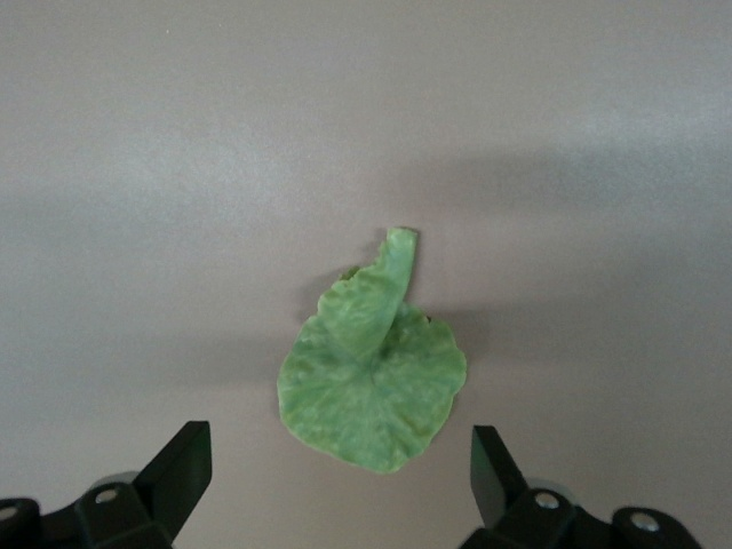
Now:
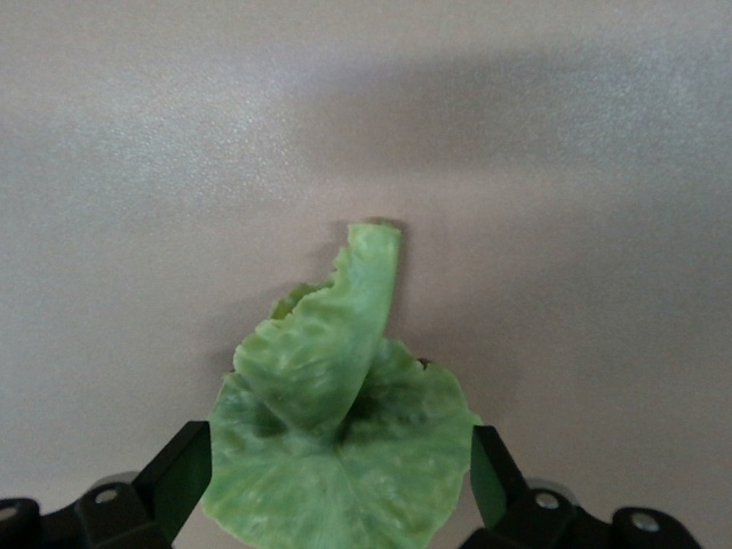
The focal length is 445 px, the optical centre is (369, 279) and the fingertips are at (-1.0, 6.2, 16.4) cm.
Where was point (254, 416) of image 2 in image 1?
[319, 353]
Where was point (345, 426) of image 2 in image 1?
[378, 360]
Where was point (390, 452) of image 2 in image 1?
[406, 382]
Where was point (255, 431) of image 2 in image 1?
[319, 362]
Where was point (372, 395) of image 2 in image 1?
[395, 339]
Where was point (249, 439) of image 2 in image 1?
[316, 367]
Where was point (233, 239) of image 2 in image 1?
[315, 237]
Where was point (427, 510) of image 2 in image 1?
[428, 421]
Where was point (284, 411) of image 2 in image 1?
[342, 343]
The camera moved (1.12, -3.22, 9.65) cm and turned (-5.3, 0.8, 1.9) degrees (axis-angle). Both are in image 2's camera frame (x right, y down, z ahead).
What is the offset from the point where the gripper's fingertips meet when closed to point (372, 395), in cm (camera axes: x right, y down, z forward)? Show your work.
Same point in image 1: (395, 339)
Lens distortion: small
With the camera's turn undone = (395, 339) rotated by (5.3, -0.8, -1.9) degrees = (390, 297)
Disparity in y = 297 − 395 = -98 px
Pixels from centre = 297 − 279 = 18 px
Depth = (focal length × move down − pixels from centre × move ahead) / disparity = (445 × (-3.22) − 18 × 9.65) / (-98) = (-1432.9 − 173.7) / (-98) = -1606.6 / (-98) = 16.4 cm
Right of the camera = (x − centre x) × depth / focal length = (372 − 369) × 16.4 / 445 = 0.1 cm
Down from the camera = (y − centre y) × depth / focal length = (395 − 279) × 16.4 / 445 = 4.3 cm
From the fingertips = (right, down, depth) − fingertips = (0.1, 4.3, 16.4) − (-1.0, 6.2, 16.4) = (1.1, -1.9, 0.0) cm
Between the fingers? no
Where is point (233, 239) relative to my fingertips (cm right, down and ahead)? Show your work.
Same point in image 1: (315, 237)
Lens distortion: small
With the camera's turn undone = (315, 237) rotated by (5.3, -0.8, -1.9) degrees = (306, 197)
Disparity in x = 306 − 233 = 73 px
Pixels from centre = 306 − 369 = -63 px
Depth = (focal length × move right − pixels from centre × move ahead) / disparity = (445 × 1.12 − (-63) × 9.65) / 73 = (498.4 − (-607.95)) / 73 = 1106.35 / 73 = 15.2 cm
Right of the camera = (x − centre x) × depth / focal length = (233 − 369) × 15.2 / 445 = -4.6 cm
Down from the camera = (y − centre y) × depth / focal length = (239 − 279) × 15.2 / 445 = -1.4 cm
From the fingertips = (right, down, depth) − fingertips = (-4.6, -1.4, 15.2) − (-1.0, 6.2, 16.4) = (-3.6, -7.6, -1.2) cm
Between the fingers? no
